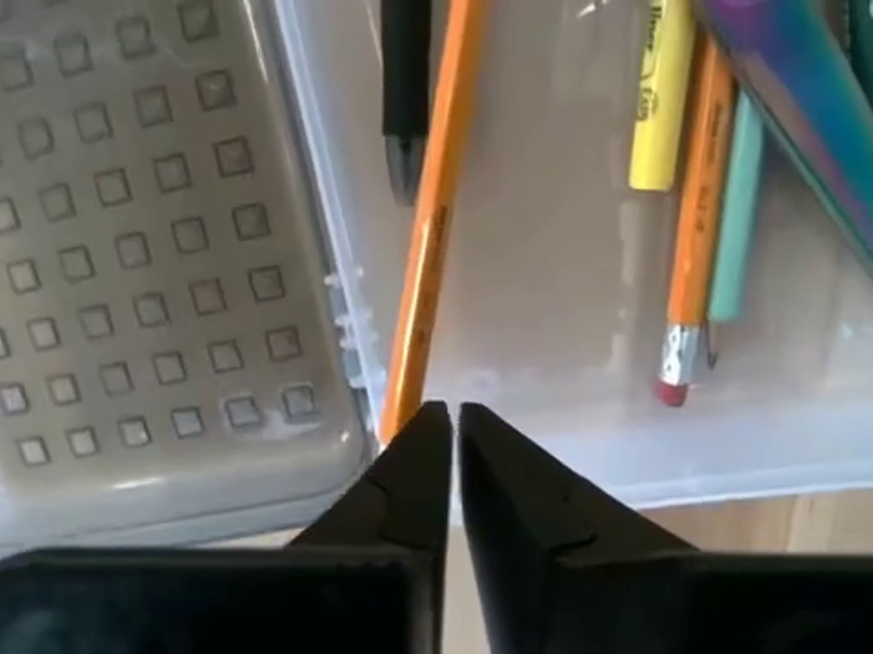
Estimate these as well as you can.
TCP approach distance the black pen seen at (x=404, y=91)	4.9 centimetres.
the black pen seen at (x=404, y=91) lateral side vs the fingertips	Left.
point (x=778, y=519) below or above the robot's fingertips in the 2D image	Below.
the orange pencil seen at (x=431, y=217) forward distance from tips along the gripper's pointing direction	3.1 centimetres.
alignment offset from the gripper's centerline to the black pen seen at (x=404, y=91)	Left by 1.1 centimetres, up by 6.1 centimetres.
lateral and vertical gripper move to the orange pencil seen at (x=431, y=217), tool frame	Left by 0.5 centimetres, up by 3.6 centimetres.
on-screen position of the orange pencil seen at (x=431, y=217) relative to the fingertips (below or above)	Above.
